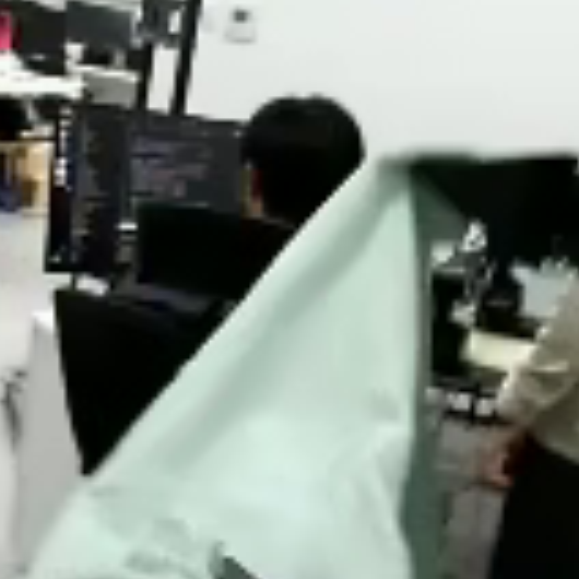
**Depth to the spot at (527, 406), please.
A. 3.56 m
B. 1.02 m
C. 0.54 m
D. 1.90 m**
D.

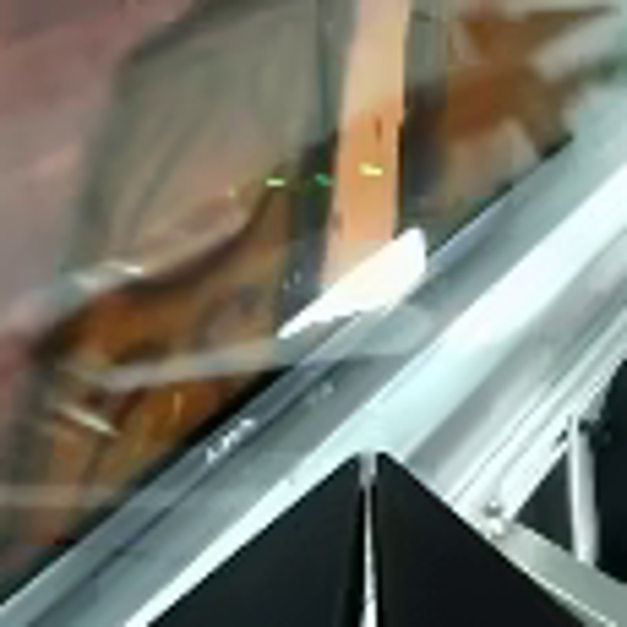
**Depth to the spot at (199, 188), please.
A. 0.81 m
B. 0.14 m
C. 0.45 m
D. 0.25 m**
C.

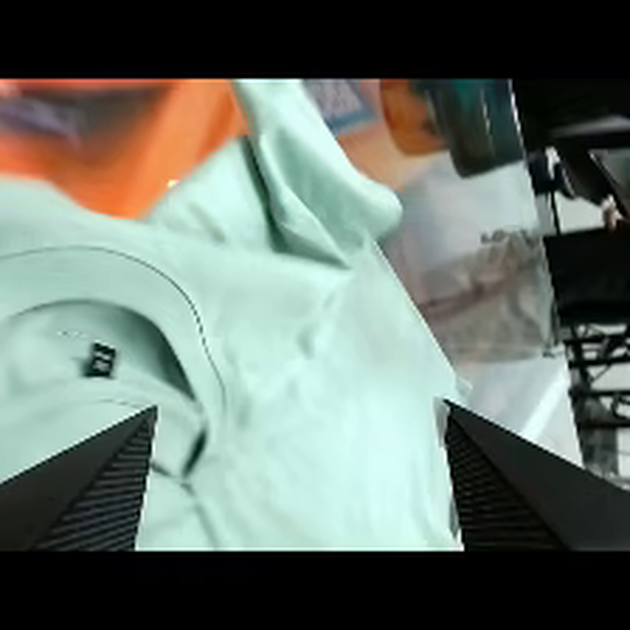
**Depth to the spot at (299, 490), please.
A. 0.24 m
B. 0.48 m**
B.

